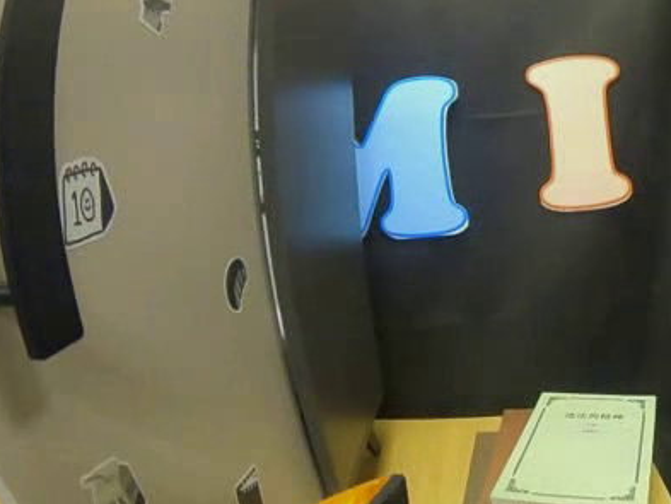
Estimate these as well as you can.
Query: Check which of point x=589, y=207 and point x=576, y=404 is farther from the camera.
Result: point x=589, y=207
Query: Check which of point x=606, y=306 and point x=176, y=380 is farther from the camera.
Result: point x=606, y=306
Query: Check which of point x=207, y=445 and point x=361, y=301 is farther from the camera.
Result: point x=361, y=301
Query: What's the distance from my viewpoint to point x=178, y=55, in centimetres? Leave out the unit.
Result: 32.7
